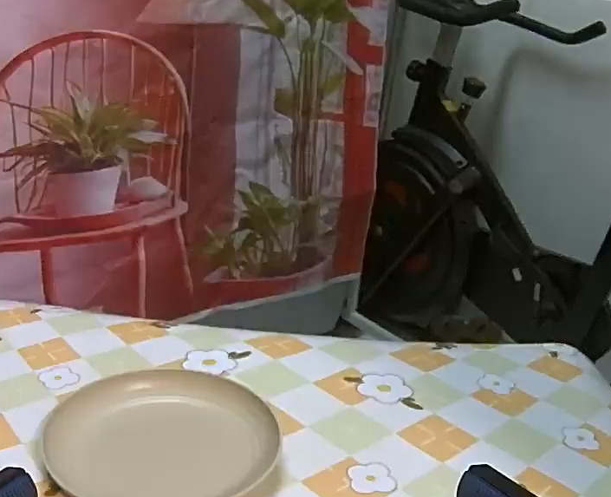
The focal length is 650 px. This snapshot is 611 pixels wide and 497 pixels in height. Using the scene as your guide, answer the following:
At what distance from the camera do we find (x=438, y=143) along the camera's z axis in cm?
150.5

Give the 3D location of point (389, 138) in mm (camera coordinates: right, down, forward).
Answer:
(214, -280, 1622)

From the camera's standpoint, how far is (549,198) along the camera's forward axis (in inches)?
62.81

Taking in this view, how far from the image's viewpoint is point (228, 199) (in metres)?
1.327

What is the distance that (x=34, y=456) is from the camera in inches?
19.04

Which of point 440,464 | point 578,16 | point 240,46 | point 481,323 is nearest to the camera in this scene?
point 440,464

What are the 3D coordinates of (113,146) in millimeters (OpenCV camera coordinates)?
(-342, -189, 1123)

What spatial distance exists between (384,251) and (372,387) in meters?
1.064

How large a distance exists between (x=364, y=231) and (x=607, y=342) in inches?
25.24

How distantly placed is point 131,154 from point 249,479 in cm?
81.1

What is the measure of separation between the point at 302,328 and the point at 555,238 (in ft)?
2.287

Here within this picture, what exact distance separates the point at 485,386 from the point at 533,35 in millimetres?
1215

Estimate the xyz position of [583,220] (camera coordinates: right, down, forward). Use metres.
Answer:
(0.697, -0.082, 1.518)

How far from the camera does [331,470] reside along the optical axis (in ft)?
1.654

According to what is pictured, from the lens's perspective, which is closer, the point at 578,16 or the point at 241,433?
the point at 241,433

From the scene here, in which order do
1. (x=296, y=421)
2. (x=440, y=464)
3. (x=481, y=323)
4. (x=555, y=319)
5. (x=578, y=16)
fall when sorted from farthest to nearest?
(x=481, y=323)
(x=578, y=16)
(x=555, y=319)
(x=296, y=421)
(x=440, y=464)

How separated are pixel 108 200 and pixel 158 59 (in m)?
0.275

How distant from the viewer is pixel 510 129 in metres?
1.671

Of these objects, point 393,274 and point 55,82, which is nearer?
point 55,82

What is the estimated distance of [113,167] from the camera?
44.68 inches

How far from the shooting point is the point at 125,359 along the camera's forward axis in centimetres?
64.2

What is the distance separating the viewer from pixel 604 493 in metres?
0.486
